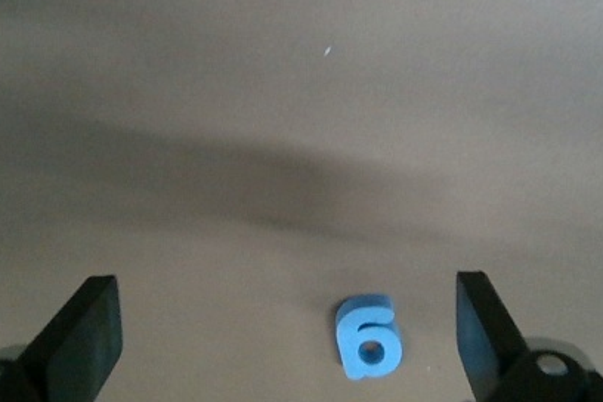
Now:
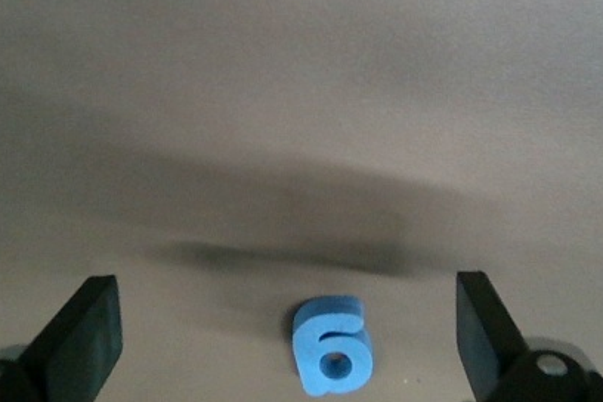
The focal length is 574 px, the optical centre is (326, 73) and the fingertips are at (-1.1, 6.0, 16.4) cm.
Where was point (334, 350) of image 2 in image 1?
[370, 339]
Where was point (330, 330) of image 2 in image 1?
[367, 321]
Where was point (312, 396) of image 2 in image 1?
[352, 380]
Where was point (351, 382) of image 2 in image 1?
[384, 366]
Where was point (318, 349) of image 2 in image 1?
[357, 338]
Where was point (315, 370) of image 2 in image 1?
[354, 356]
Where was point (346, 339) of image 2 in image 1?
[380, 329]
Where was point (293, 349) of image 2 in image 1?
[337, 340]
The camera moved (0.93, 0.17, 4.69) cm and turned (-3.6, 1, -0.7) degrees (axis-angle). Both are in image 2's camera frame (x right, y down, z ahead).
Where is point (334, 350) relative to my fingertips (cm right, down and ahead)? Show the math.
Match in image 1: (370, 339)
Lens distortion: small
Corrected for the turn = (370, 339) rotated by (3.6, -1, 0.7) degrees = (356, 297)
Parallax in y = 297 - 350 = -53 px
Pixels from centre = 297 - 73 = 224 px
Depth = (focal length * move down - pixels from centre * move ahead) / parallax = (574 * 0.17 - 224 * 4.69) / (-53) = (97.58 - 1050.56) / (-53) = -952.98 / (-53) = 18.0 cm
Right of the camera = (x - centre x) * depth / focal length = (334 - 326) * 18.0 / 574 = 0.3 cm
Down from the camera = (y - centre y) * depth / focal length = (350 - 73) * 18.0 / 574 = 8.7 cm
Offset = (right, down, depth) - fingertips = (0.3, 8.7, 18.0) - (-1.1, 6.0, 16.4) = (1.4, 2.7, 1.6) cm
Is that point where the fingertips would close? no
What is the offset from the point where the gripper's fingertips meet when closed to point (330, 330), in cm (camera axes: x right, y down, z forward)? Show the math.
Match in image 1: (367, 321)
Lens distortion: small
Corrected for the turn = (367, 321) rotated by (3.6, -1, 0.7) degrees = (353, 279)
Parallax in y = 279 - 330 = -51 px
Pixels from centre = 279 - 73 = 206 px
Depth = (focal length * move down - pixels from centre * move ahead) / parallax = (574 * 0.17 - 206 * 4.69) / (-51) = (97.58 - 966.14) / (-51) = -868.56 / (-51) = 17.0 cm
Right of the camera = (x - centre x) * depth / focal length = (330 - 326) * 17.0 / 574 = 0.1 cm
Down from the camera = (y - centre y) * depth / focal length = (330 - 73) * 17.0 / 574 = 7.6 cm
Offset = (right, down, depth) - fingertips = (0.1, 7.6, 17.0) - (-1.1, 6.0, 16.4) = (1.2, 1.6, 0.6) cm
Is that point where the fingertips would close? maybe
